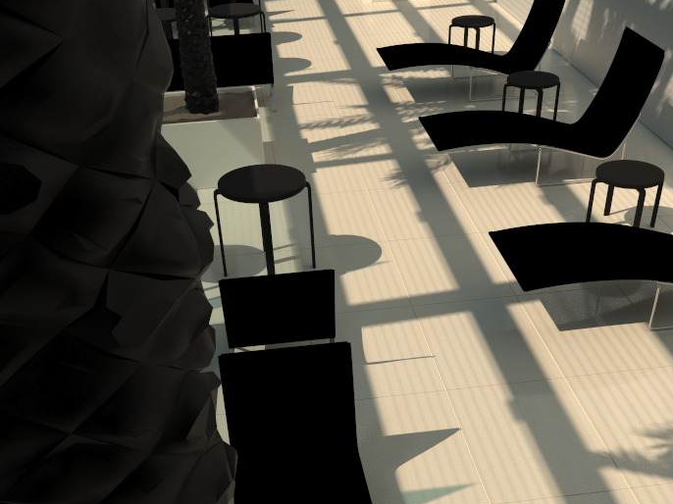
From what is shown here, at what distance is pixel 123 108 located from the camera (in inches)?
19.5

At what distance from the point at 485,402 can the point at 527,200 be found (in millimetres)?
3253

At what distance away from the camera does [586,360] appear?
5899 millimetres

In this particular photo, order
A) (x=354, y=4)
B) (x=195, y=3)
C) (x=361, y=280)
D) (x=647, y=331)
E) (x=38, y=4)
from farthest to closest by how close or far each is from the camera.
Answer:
(x=354, y=4)
(x=195, y=3)
(x=361, y=280)
(x=647, y=331)
(x=38, y=4)

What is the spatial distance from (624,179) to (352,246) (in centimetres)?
230

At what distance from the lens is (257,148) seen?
8.75 meters

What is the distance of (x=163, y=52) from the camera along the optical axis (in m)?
0.55

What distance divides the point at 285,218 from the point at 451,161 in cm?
207

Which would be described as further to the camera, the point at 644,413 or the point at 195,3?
the point at 195,3

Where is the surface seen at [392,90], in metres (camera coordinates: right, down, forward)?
(0.70, -1.95, 11.40)

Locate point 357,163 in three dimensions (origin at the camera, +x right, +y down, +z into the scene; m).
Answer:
(0.22, -0.89, 9.30)

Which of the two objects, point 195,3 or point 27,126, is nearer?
point 27,126

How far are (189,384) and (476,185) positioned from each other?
824 centimetres

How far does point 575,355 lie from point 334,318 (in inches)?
68.7

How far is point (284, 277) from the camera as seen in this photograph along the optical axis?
5.32 metres

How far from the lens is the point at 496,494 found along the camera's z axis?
4707 millimetres

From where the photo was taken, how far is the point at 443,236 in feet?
25.3

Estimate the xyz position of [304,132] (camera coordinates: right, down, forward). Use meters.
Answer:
(-0.36, -1.29, 10.17)

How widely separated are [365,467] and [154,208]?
4.62 m

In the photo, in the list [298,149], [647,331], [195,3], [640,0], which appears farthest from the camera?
[640,0]

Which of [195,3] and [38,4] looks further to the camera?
[195,3]

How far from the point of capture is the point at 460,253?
7406 mm

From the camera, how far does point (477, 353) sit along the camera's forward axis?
603cm
